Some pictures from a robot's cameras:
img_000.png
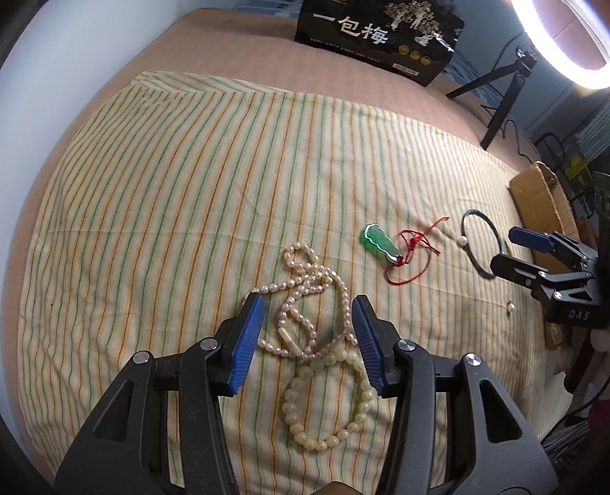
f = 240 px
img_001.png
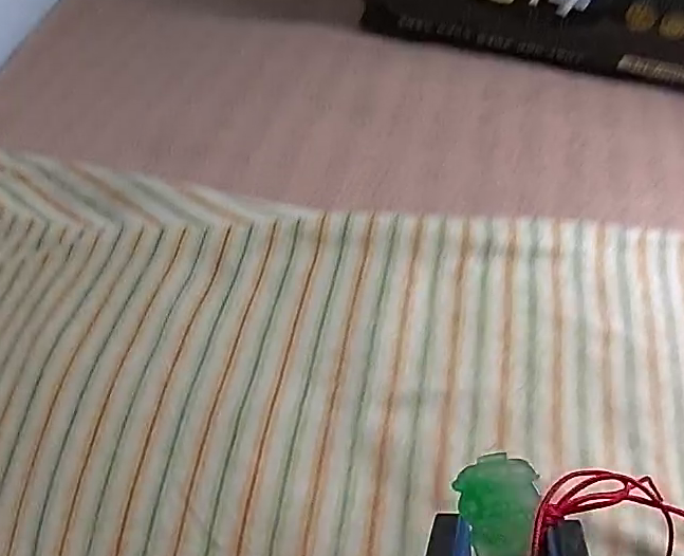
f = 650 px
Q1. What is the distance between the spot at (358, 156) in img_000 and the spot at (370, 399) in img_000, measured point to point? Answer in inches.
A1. approx 6.9 in

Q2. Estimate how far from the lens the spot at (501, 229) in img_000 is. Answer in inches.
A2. 7.9 in from the camera.

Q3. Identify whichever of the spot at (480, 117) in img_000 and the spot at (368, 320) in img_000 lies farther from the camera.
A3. The spot at (480, 117) in img_000 lies farther out.

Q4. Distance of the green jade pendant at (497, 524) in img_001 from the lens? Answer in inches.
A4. Approximately 4.4 in.

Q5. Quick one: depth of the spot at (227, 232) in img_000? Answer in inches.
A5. It's about 5.1 in away.

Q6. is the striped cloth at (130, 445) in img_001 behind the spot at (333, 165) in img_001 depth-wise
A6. No.

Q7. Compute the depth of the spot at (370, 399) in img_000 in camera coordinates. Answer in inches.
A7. Roughly 4.5 in.

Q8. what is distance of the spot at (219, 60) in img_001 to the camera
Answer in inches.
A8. I'd say 13.6 in.

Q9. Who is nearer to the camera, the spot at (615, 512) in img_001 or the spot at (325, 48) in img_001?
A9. Should be the spot at (615, 512) in img_001.

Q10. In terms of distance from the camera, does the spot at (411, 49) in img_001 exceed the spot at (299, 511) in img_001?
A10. Yes.

